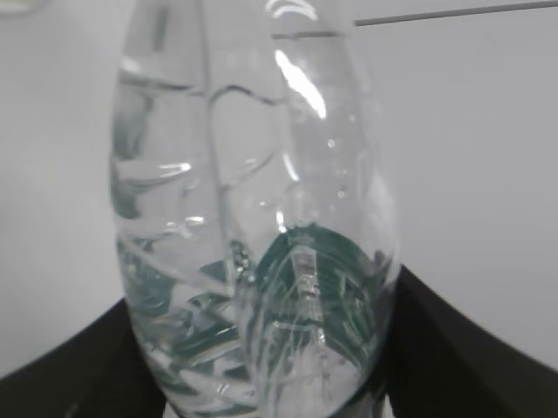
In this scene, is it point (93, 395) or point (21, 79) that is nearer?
point (93, 395)

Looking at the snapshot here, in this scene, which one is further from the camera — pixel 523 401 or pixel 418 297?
pixel 418 297

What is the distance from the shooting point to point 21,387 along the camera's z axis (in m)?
0.06

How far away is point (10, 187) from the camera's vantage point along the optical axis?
0.23m

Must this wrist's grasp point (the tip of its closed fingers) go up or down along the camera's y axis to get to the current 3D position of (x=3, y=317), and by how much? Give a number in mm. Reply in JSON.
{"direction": "down", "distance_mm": 38}

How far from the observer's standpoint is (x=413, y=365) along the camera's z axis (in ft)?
0.28

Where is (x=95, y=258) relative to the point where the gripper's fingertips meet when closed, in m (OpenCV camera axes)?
(-0.129, 0.020, 0.181)

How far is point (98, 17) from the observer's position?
1.096 feet

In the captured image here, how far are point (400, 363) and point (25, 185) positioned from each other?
231 millimetres

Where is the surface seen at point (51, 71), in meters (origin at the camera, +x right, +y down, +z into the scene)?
(-0.146, -0.077, 0.274)

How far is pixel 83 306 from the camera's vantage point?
28.4 centimetres

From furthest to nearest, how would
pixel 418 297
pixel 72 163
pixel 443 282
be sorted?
1. pixel 443 282
2. pixel 72 163
3. pixel 418 297

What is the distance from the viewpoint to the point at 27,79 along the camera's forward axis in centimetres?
25.2

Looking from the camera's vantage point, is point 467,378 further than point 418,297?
No

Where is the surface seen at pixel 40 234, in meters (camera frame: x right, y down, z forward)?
(-0.141, 0.024, 0.253)

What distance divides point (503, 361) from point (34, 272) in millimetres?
248

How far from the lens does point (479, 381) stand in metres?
0.07

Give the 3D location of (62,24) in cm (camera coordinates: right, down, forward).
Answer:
(-14.7, -11.3, 29.0)

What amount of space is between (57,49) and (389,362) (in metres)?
0.28

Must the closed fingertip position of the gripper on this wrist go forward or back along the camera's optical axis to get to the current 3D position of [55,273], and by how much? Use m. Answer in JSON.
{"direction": "forward", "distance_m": 0.140}

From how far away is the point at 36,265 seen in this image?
0.810 ft

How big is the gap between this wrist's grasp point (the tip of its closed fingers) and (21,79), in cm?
21.5

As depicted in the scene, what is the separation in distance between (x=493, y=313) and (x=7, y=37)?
0.40m

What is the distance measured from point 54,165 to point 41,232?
44 millimetres

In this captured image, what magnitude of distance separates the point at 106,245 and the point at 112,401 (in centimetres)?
27.0

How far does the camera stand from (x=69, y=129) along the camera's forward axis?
0.938 feet

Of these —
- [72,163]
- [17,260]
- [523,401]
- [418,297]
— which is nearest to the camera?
[523,401]
